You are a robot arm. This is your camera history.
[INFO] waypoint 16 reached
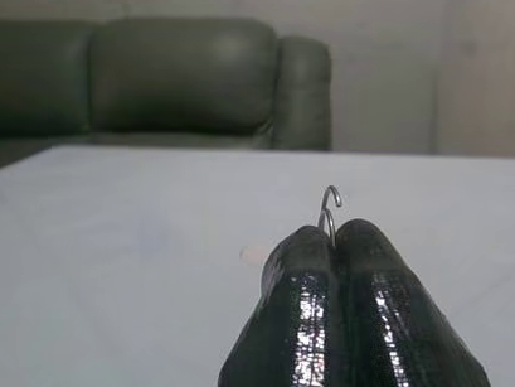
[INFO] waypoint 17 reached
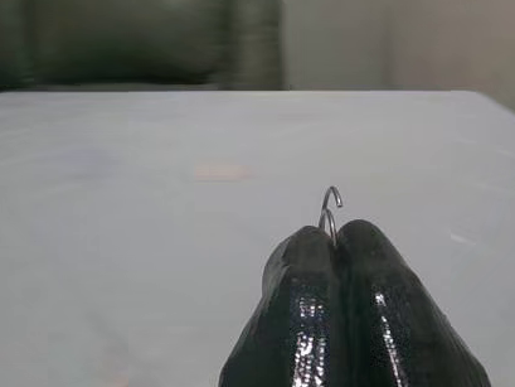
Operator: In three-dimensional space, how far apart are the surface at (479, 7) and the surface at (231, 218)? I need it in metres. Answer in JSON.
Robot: {"value_m": 0.807}
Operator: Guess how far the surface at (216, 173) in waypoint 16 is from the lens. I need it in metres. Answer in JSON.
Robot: {"value_m": 0.820}
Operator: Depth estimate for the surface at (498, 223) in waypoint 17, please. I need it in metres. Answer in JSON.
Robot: {"value_m": 0.346}
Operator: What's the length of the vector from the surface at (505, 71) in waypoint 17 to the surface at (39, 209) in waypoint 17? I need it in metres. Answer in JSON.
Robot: {"value_m": 0.777}
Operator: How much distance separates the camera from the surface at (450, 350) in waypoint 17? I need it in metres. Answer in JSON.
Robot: {"value_m": 0.062}
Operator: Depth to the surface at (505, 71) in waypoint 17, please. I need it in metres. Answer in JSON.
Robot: {"value_m": 0.852}
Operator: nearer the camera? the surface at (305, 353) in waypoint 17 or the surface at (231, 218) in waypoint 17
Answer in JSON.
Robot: {"value": "surface at (305, 353) in waypoint 17"}
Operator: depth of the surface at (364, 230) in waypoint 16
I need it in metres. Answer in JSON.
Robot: {"value_m": 0.091}
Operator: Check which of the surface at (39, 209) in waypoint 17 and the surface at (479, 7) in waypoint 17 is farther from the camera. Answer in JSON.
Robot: {"value": "surface at (479, 7) in waypoint 17"}
